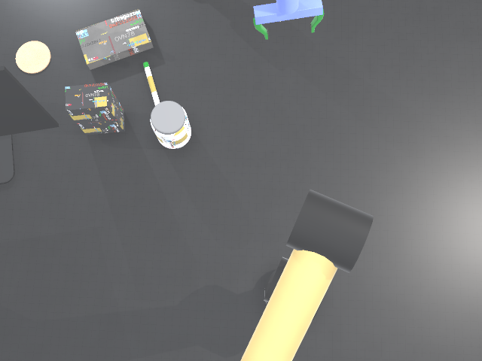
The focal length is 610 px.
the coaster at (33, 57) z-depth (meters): 1.59
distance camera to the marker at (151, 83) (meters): 1.55
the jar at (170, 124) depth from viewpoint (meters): 1.41
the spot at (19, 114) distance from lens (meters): 1.32
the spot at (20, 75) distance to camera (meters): 1.58
